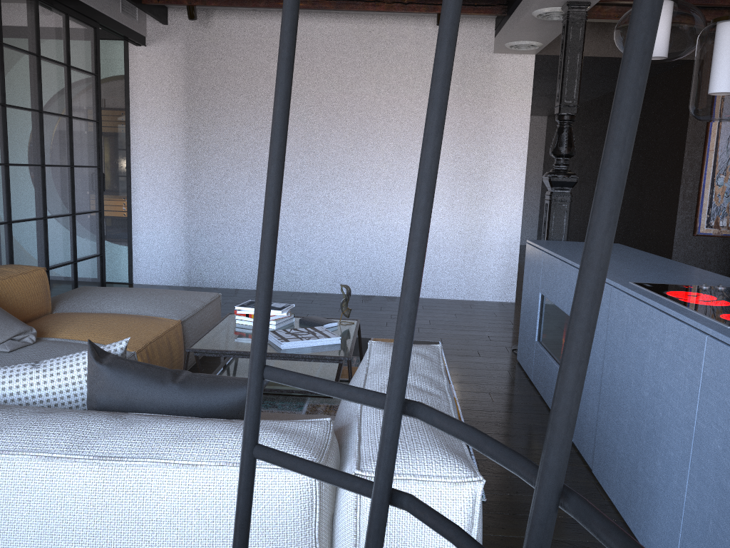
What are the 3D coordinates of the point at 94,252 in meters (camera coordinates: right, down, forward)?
(-2.30, -0.21, 5.37)

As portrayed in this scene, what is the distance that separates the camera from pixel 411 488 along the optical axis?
49.0 inches

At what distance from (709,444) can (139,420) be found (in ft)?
4.92

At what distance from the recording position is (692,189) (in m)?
6.17

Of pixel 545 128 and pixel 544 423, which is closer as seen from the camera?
pixel 544 423

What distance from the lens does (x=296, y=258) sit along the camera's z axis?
21.2ft

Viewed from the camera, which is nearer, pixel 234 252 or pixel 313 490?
pixel 313 490

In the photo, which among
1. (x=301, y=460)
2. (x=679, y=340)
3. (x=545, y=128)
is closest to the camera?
(x=301, y=460)

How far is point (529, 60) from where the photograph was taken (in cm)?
605

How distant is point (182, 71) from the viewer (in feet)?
20.4

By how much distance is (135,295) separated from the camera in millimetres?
4029

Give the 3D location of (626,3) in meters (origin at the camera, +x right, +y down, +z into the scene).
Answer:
(2.20, -2.30, 5.31)

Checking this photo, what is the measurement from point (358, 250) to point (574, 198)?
477 cm

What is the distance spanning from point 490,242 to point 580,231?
3600 mm

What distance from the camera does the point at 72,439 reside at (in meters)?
1.35

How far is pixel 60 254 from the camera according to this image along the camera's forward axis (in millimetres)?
4815

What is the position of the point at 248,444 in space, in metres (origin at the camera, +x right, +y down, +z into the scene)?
(-0.08, 0.12, 0.46)

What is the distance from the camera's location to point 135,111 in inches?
248

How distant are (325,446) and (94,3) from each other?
498 cm

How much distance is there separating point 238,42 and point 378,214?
7.05 feet

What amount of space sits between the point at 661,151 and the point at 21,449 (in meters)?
6.80

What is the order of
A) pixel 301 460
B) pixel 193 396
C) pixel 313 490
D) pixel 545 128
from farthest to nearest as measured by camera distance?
1. pixel 545 128
2. pixel 193 396
3. pixel 313 490
4. pixel 301 460

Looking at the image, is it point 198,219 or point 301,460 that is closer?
point 301,460
